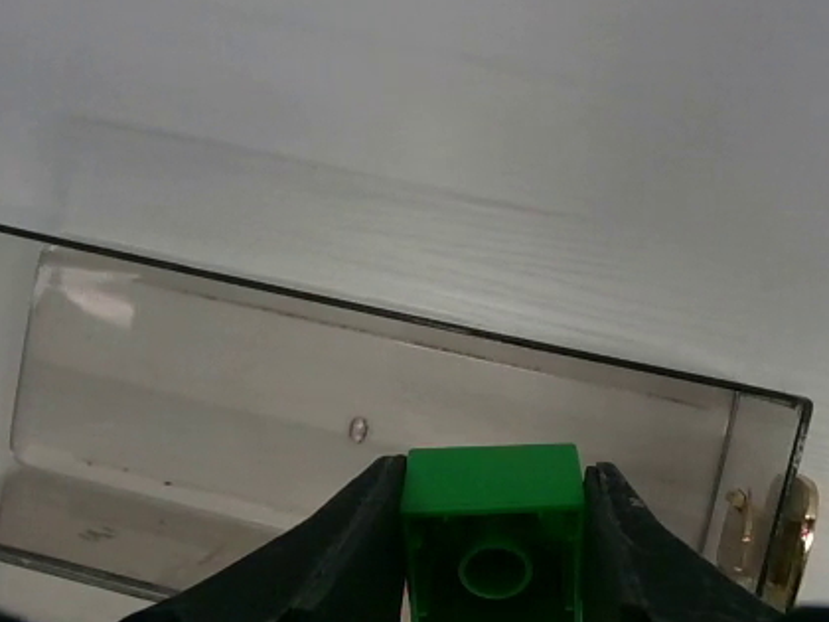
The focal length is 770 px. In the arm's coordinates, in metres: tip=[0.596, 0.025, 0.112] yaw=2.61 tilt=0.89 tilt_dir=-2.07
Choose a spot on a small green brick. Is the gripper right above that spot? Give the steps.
Small green brick: at (492, 516)
Where the gripper would land: (488, 479)
Error right in the picture ≈ 0.003 m
Error up in the picture ≈ -0.004 m
Picture right, in the arm's axes = (cos(yaw), sin(yaw)) = (cos(2.61), sin(2.61)) = (-0.862, 0.507)
Picture up, in the arm's axes = (-sin(yaw), cos(yaw)) = (-0.507, -0.862)
Move = error right · picture right + error up · picture up = 0.003 · (-0.862, 0.507) + (-0.004) · (-0.507, -0.862) = (-0.001, 0.005) m
Target = tip + move = (0.596, 0.025) + (-0.001, 0.005) = (0.595, 0.030) m
Distance to move = √((-0.001)² + 0.005²) = 0.005 m
Lined up (within 0.02 m)? 0.005 < 0.02, so yes
